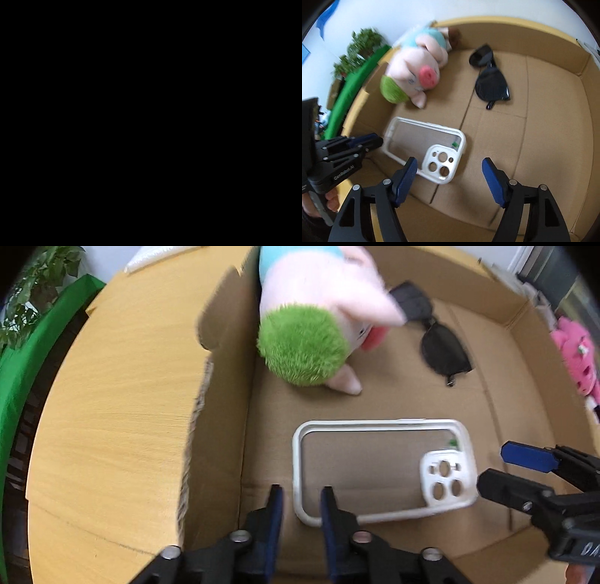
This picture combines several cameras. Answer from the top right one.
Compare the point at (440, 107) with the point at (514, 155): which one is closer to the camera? The point at (514, 155) is closest.
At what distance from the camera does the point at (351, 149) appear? Somewhere near 4.2 inches.
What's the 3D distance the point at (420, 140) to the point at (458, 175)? Somewhere around 3.3 inches.
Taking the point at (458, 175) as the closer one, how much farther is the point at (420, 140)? I'd say 1.5 inches.
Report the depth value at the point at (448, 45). About 8.3 inches.
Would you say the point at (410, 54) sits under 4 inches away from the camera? No.
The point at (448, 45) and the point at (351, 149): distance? Approximately 10.6 inches.
